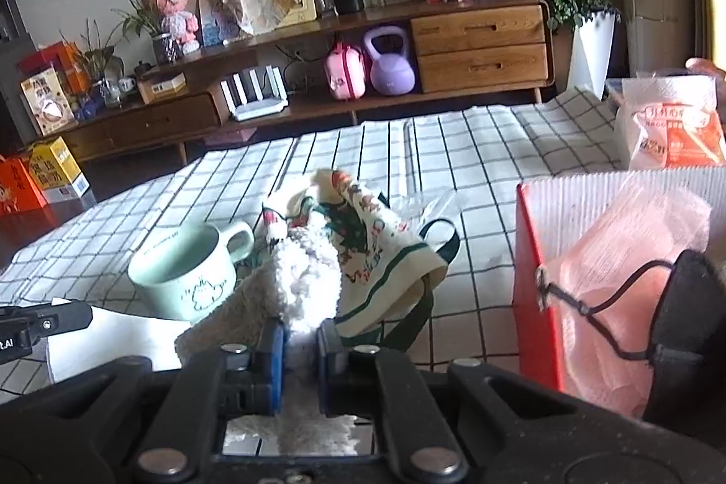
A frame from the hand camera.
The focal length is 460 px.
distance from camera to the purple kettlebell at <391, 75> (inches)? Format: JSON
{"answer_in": 66.4}
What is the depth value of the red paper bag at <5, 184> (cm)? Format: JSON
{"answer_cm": 223.5}
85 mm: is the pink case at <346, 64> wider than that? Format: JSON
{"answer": true}
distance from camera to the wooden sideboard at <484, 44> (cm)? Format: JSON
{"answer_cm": 152.5}
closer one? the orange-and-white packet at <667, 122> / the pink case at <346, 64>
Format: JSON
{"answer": "orange-and-white packet"}
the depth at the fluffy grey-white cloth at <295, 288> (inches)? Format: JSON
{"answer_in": 5.1}
